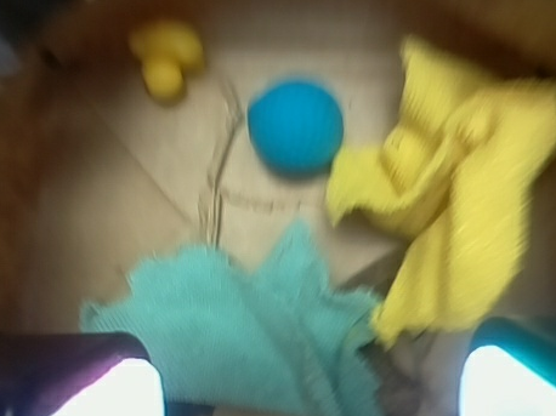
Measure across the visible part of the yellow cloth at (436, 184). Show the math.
Physical span ~ 11.0 cm
Edge pixels: (381, 344), (477, 68)
Apparent span = sqrt((477 - 381)**2 + (344 - 68)**2) = 292 px
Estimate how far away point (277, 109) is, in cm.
15.2
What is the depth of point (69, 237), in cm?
18.2
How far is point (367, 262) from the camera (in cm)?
17.6
